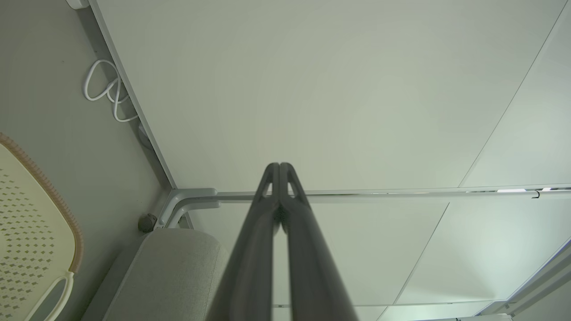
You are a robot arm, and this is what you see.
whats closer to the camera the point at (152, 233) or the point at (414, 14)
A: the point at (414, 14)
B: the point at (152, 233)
A
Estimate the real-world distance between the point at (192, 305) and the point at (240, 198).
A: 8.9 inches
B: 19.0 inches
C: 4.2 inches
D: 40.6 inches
B
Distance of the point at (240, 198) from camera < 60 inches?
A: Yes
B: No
A
